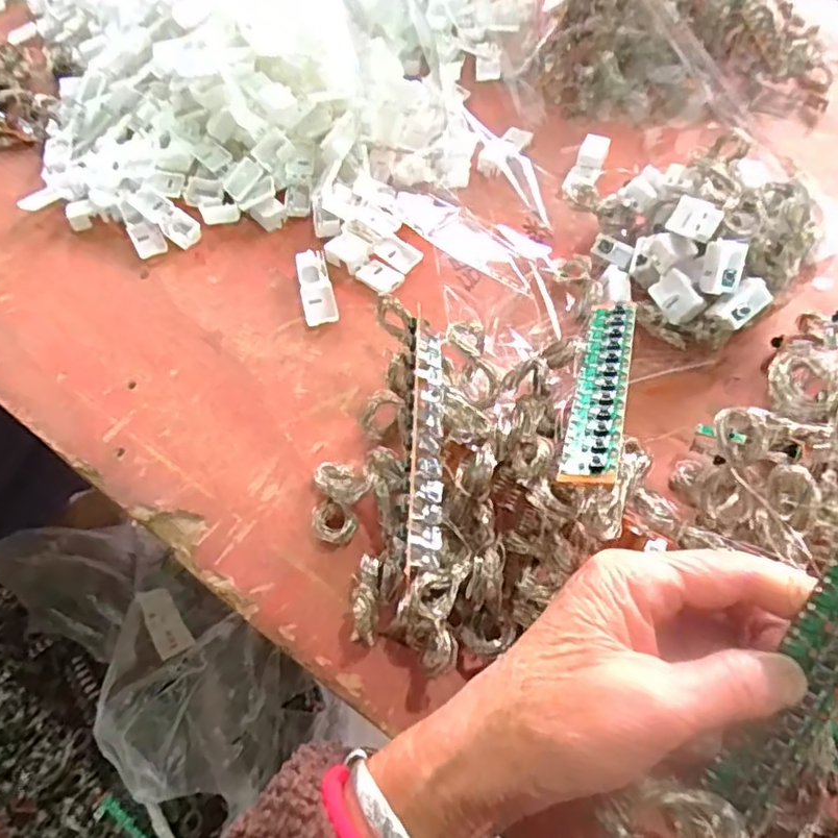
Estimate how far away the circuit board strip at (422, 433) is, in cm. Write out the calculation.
Endpoints: (424, 322), (422, 576)
Real size ≈ 11.2 cm
Size in pixels = √((424 - 422)² + (576 - 322)²) = 254 px
Focal length ≈ 640 px
Depth = focal length × real size / size in pixels = 640 × 11.2 / 254 = 28.2 cm
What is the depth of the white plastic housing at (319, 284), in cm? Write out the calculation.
Endpoints: (307, 249), (325, 324)
Real size ≈ 4.8 cm
Size in pixels = √((325 - 307)² + (324 - 249)²) = 77 px
Depth = focal length × real size / size in pixels = 640 × 4.8 / 77 = 39.9 cm
